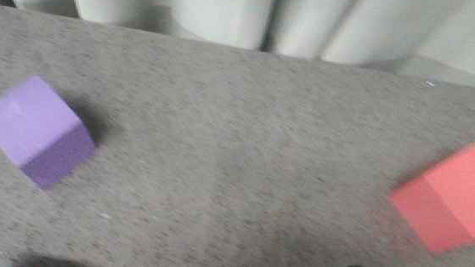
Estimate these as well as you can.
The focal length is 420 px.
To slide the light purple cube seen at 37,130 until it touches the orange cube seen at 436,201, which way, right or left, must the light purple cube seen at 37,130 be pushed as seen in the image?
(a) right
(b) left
(a) right
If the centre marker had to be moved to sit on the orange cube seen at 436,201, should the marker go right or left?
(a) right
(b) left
(a) right
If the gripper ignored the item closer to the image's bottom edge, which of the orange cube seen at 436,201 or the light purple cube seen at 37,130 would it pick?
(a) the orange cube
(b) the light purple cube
(b) the light purple cube
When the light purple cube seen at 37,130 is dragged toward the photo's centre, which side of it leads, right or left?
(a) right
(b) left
(a) right
